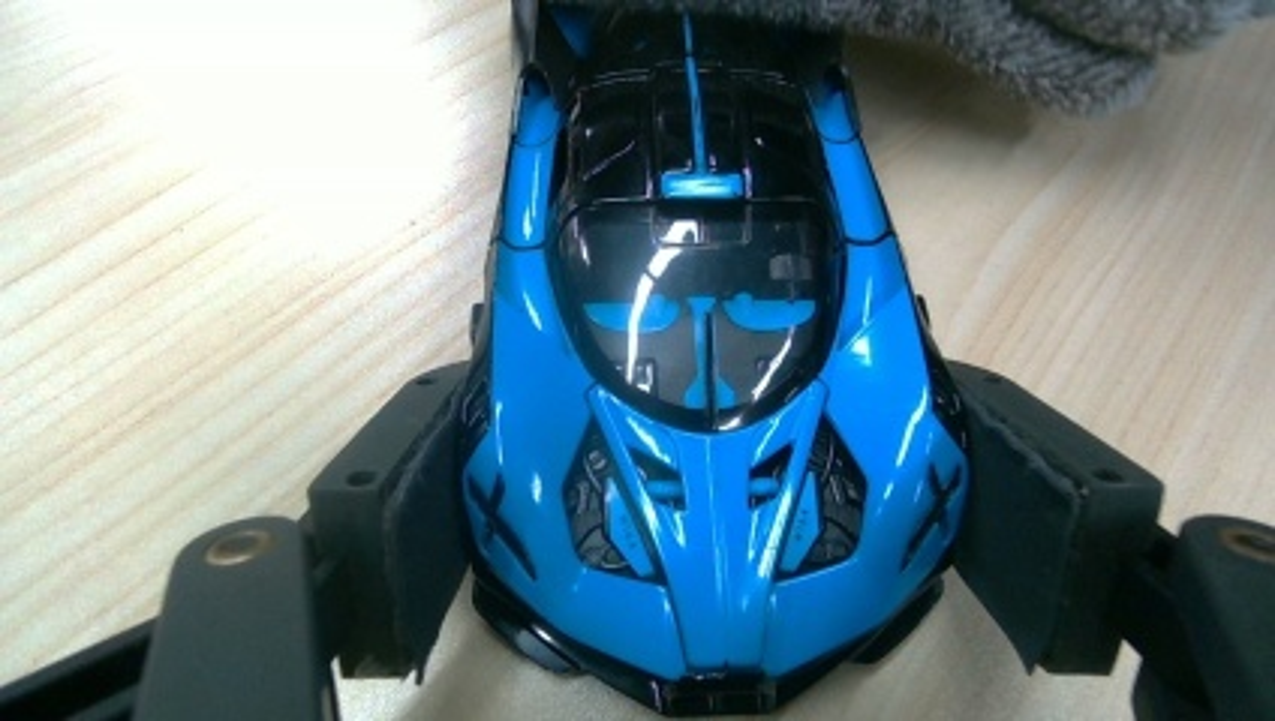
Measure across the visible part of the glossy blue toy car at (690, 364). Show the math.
True size ~ 6.1 cm
Endpoints: (476, 332), (957, 405)
Size in the image = sqrt((957 - 476)**2 + (405 - 332)**2) = 487 px
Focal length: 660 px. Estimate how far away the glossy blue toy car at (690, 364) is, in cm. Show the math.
Depth = focal length * true size / size in the image = 660 * 6.1 / 487 = 8.3 cm
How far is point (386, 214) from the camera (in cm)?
13.6
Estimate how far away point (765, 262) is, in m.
0.084
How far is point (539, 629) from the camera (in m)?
0.074
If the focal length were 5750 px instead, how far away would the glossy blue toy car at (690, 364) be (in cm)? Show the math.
Depth = focal length * true size / size in the image = 5750 * 6.1 / 487 = 72.0 cm
